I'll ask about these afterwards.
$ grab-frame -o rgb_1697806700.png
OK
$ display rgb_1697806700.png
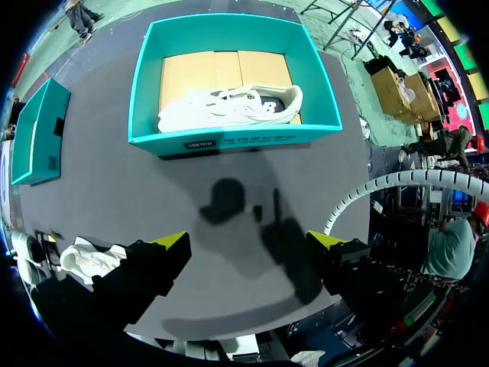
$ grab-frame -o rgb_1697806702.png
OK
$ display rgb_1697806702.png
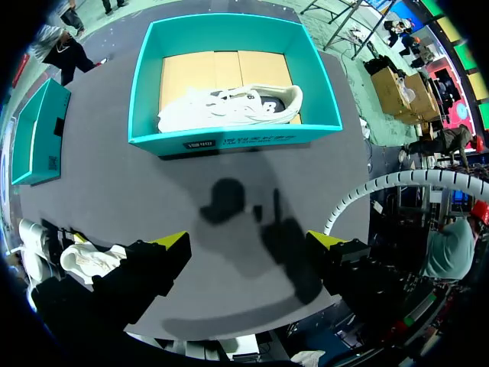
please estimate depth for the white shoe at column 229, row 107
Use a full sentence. Relative to the camera, the white shoe at column 229, row 107 sits at a depth of 25.8cm.
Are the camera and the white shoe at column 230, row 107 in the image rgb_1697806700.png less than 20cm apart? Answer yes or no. no
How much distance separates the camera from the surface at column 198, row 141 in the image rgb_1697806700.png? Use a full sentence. Along the camera's viewing axis, the surface at column 198, row 141 in the image rgb_1697806700.png is 25.5cm out.
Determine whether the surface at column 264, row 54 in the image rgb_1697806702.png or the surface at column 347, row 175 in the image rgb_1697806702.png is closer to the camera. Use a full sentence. Comparing how far the surface at column 264, row 54 in the image rgb_1697806702.png and the surface at column 347, row 175 in the image rgb_1697806702.png are from the camera, the nearer is the surface at column 264, row 54 in the image rgb_1697806702.png.
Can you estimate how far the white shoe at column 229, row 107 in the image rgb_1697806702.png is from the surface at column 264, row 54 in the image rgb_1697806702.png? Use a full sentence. Taking depth into account, the surface at column 264, row 54 in the image rgb_1697806702.png and the white shoe at column 229, row 107 in the image rgb_1697806702.png are 27.3cm apart.
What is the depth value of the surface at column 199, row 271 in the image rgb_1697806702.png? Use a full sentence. The depth at the surface at column 199, row 271 in the image rgb_1697806702.png is 33.4cm.
